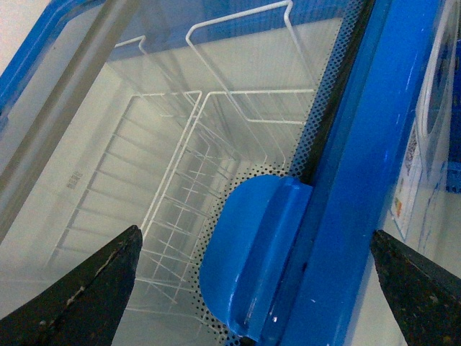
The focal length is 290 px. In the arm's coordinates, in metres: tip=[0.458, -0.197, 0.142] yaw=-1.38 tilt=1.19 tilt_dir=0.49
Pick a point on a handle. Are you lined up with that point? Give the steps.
Handle: pixel (252, 252)
Going straight down, the gripper lands at: (300, 263)
Error right in the picture ≈ -0.017 m
Error up in the picture ≈ 0.004 m
Picture right, in the arm's axes = (cos(yaw), sin(yaw)) = (cos(-1.38), sin(-1.38)) = (0.190, -0.982)
Picture up, in the arm's axes = (-sin(yaw), cos(yaw)) = (0.982, 0.190)
Move = error right · picture right + error up · picture up = -0.017 · (0.190, -0.982) + 0.004 · (0.982, 0.190) = (0.001, 0.017) m
New position = tip + move = (0.458, -0.197) + (0.001, 0.017) = (0.459, -0.180) m
Distance to move = √(0.001² + 0.017²) = 0.017 m
Lined up (within 0.02 m)? 0.017 < 0.02, so yes
